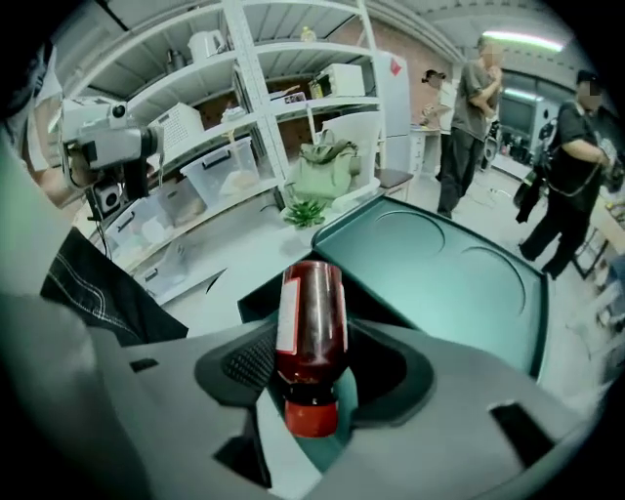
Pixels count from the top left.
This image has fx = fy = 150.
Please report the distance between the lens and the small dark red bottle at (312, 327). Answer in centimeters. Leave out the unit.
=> 8.8
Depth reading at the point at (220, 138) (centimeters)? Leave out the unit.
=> 97.0
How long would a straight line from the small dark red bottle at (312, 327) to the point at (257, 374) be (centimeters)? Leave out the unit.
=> 4.6
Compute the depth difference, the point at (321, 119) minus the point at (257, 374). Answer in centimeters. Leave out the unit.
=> 118.1
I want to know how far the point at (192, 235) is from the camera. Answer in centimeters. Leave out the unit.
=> 135.0
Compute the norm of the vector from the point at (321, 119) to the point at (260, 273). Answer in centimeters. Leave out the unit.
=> 170.1
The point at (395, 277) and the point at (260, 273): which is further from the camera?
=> point at (260, 273)
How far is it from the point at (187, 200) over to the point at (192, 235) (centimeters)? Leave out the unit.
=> 86.5
